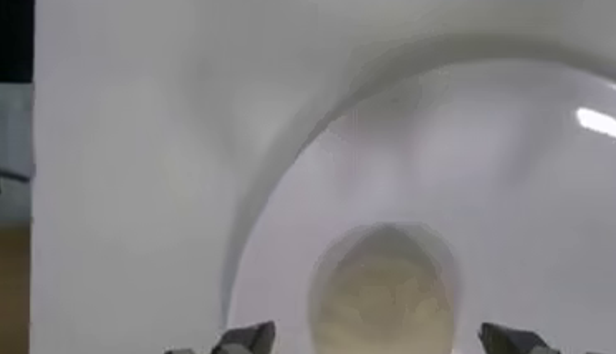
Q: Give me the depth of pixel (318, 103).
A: Looking through the camera, pixel (318, 103) is about 31.5 cm away.
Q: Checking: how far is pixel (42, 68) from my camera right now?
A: Pixel (42, 68) sits 32.5 cm from the camera.
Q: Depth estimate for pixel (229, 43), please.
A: The range from the camera to pixel (229, 43) is 32.0 cm.
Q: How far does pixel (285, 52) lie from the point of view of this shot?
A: In this image, the depth of pixel (285, 52) is roughly 31.8 cm.
